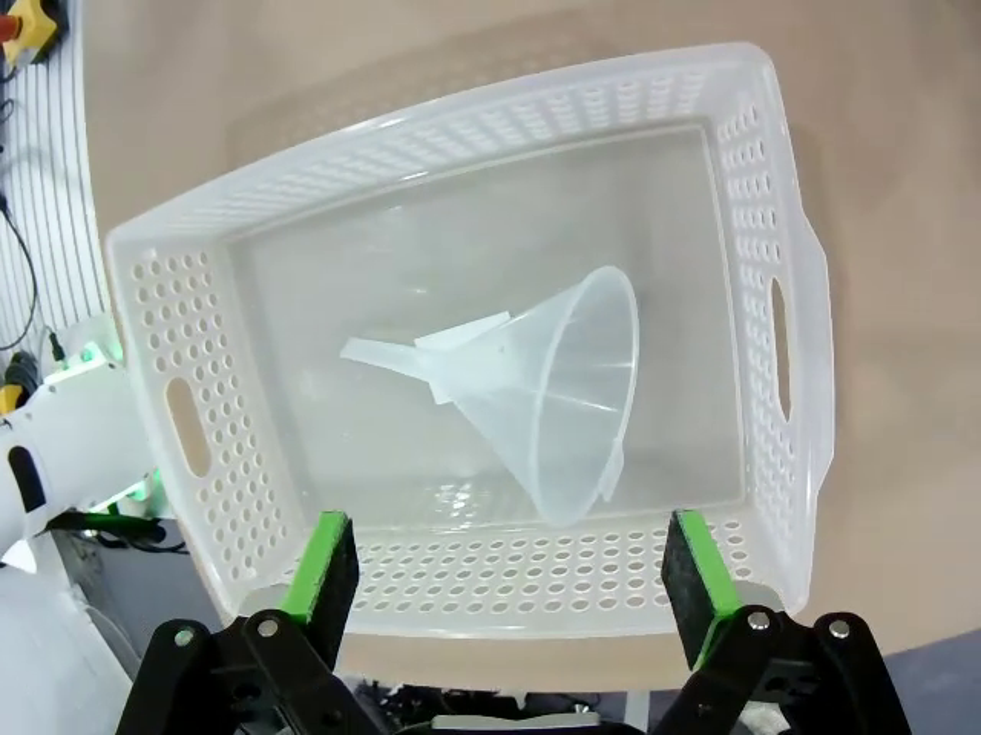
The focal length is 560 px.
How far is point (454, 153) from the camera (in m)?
0.23
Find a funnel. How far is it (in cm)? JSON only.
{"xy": [552, 391], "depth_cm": 26.7}
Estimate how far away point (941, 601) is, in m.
0.25
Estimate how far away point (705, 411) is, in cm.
25.2
